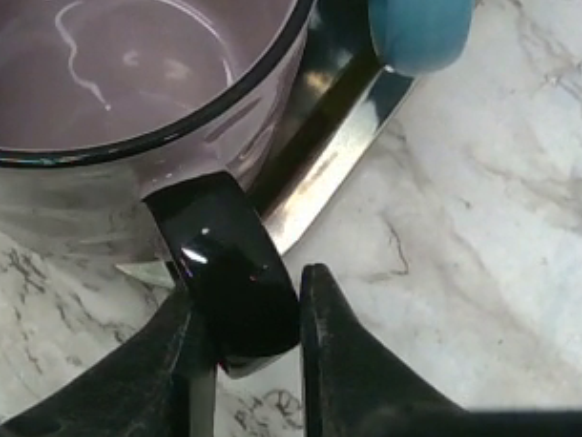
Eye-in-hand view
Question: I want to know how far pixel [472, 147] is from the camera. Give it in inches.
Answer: ~8.1 in

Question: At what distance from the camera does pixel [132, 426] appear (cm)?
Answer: ~7.4 cm

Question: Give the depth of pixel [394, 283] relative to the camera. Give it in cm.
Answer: ~20.2 cm

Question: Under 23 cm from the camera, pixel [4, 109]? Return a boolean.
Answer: true

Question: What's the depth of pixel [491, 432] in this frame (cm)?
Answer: ~3.4 cm

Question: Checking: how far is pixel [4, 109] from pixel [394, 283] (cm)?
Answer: ~10.8 cm

